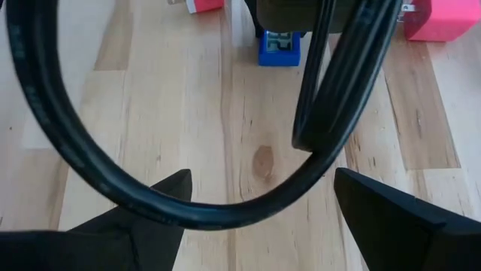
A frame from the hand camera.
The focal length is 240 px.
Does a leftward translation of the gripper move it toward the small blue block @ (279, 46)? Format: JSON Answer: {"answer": false}
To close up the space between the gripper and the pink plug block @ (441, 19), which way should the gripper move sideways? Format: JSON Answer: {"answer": "right"}
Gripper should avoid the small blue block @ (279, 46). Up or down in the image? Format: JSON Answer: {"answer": "down"}
